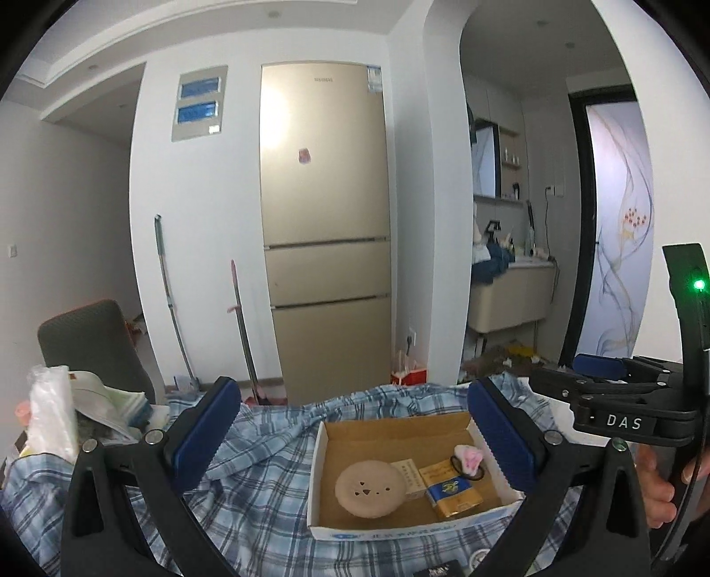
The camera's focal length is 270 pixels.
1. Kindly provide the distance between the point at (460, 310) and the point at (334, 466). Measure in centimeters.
125.4 centimeters.
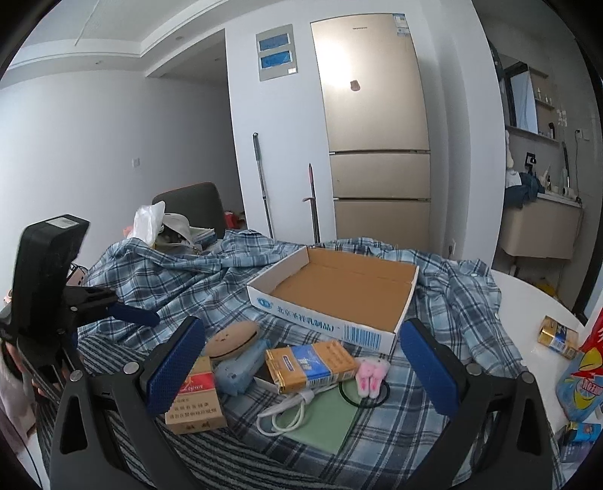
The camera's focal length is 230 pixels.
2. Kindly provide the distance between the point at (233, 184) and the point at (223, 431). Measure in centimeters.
369.9 centimeters.
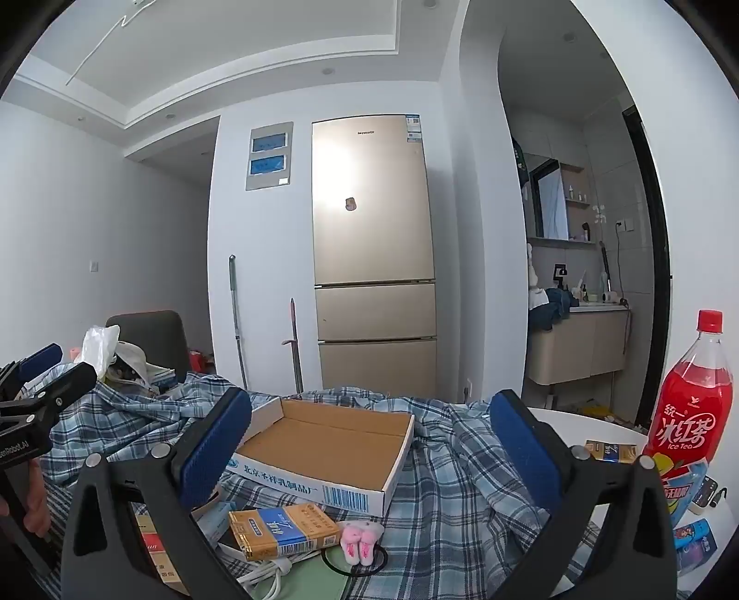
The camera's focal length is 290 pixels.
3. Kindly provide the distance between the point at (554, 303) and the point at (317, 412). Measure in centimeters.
127.9 centimeters.
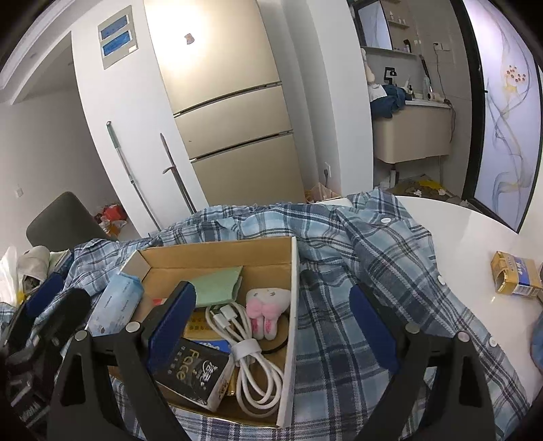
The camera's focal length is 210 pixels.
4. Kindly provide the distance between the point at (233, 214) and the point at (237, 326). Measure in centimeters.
18.1 centimeters.
